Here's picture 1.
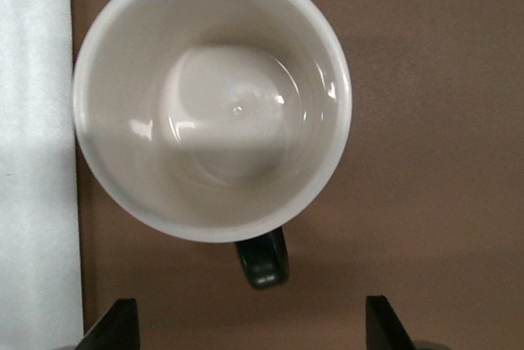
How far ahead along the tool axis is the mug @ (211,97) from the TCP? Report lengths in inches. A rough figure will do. roughly 2 inches
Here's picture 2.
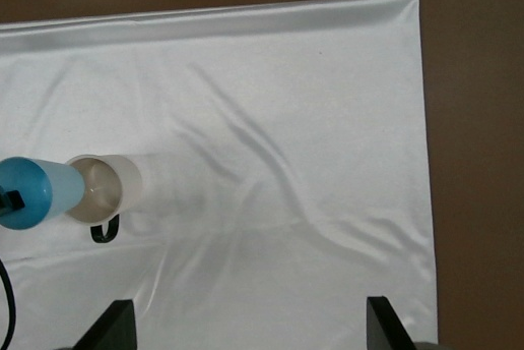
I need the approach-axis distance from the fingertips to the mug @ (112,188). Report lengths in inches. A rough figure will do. roughly 14 inches
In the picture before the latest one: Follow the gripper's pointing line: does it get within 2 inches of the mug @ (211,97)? no
